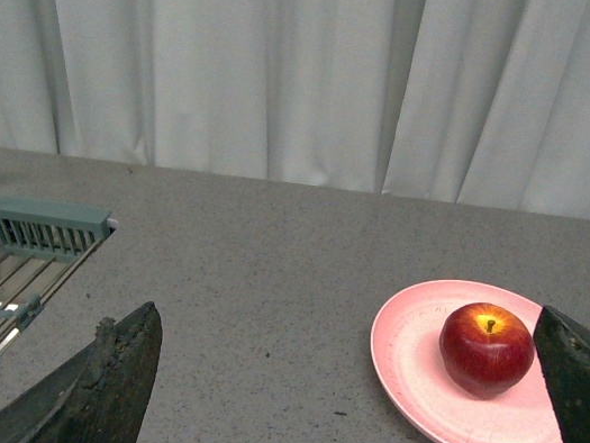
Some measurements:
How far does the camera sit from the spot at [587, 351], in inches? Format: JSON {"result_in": 3.2}
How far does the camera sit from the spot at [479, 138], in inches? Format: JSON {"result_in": 27.3}
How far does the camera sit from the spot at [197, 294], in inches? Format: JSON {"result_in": 20.9}
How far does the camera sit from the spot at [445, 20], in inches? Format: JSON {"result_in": 23.8}
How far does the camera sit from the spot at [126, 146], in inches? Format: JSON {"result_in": 32.4}
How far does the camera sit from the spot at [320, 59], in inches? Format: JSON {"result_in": 26.7}
